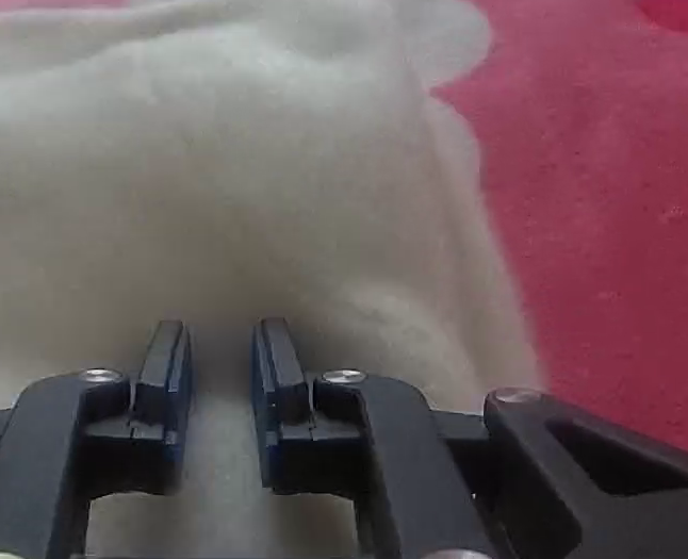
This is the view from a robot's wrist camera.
depth to the pink flowered blanket located at (658, 168) (cm): 26.5
3D distance between the pink flowered blanket located at (658, 168) and the surface at (283, 400) (cm): 21.0
depth to the surface at (617, 399) (cm): 20.5
depth order the surface at (14, 425) vs the surface at (606, 344) - farther: surface at (606, 344)
camera range to the surface at (513, 424) (cm): 8.8
